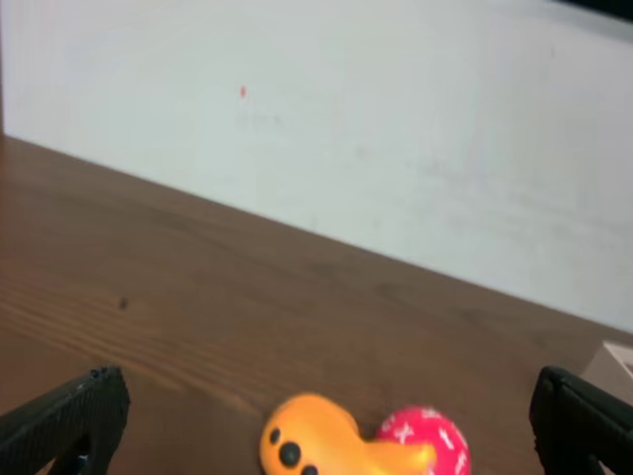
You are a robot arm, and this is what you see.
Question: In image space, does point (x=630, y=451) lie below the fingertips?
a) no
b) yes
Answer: b) yes

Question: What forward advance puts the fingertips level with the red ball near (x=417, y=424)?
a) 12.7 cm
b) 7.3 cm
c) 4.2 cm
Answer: a) 12.7 cm

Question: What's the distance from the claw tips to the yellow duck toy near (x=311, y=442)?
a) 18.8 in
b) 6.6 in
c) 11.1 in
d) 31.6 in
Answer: b) 6.6 in

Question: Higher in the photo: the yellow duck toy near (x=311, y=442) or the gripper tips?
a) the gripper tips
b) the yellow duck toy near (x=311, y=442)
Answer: a) the gripper tips

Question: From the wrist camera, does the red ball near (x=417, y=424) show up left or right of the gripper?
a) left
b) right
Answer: b) right

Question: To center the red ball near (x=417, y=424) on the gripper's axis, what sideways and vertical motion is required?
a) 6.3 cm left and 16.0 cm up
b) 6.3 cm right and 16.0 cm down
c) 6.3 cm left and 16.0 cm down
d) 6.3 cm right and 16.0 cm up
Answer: b) 6.3 cm right and 16.0 cm down

